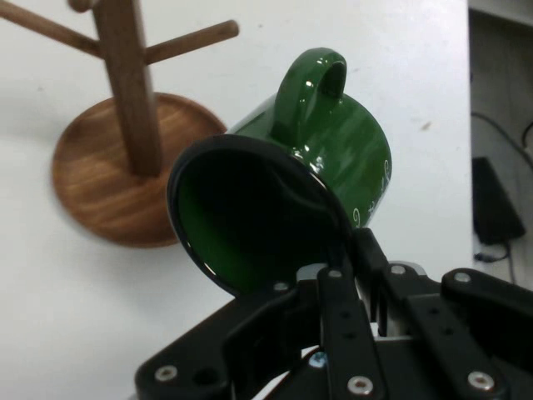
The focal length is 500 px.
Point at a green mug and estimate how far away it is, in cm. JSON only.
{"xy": [263, 195], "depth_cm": 25.7}
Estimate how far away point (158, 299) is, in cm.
37.3
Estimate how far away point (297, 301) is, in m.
0.145
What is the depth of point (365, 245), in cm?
17.6
